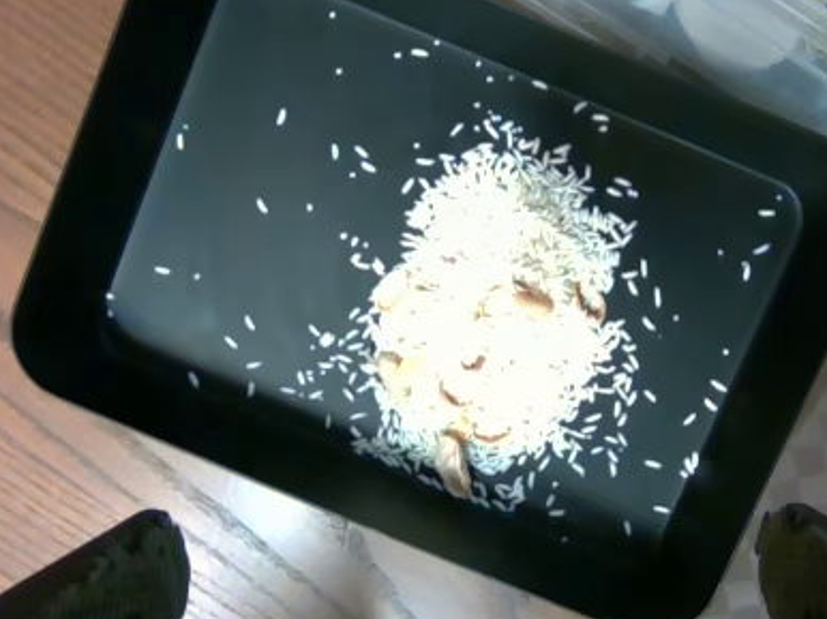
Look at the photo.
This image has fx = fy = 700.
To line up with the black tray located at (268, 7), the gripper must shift left.
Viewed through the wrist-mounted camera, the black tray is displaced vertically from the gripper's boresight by 55 millimetres up.
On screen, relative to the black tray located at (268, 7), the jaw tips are lower.
